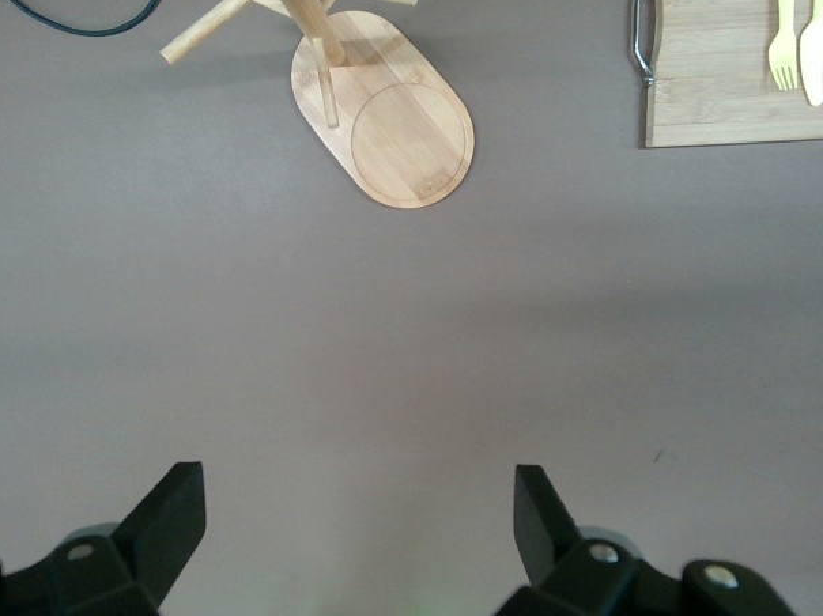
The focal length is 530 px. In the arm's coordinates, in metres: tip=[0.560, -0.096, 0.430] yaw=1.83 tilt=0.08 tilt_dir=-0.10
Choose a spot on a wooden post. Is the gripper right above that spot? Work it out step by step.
Wooden post: pixel (301, 3)
Spot straight below the gripper: (394, 286)
Gap right in the image ≈ -0.054 m
Gap up in the image ≈ 0.225 m
Image right, in the arm's axes = (cos(yaw), sin(yaw)) = (cos(1.83), sin(1.83)) = (-0.256, 0.967)
Image up, in the arm's axes = (-sin(yaw), cos(yaw)) = (-0.967, -0.256)
Move = gap right · image right + gap up · image up = -0.054 · (-0.256, 0.967) + 0.225 · (-0.967, -0.256) = (-0.204, -0.110) m
Target = tip + move = (0.560, -0.096) + (-0.204, -0.110) = (0.356, -0.206) m
Distance to move = √((-0.204)² + (-0.110)²) = 0.232 m
Lined up (within 0.02 m)? 0.232 ≥ 0.02, so no
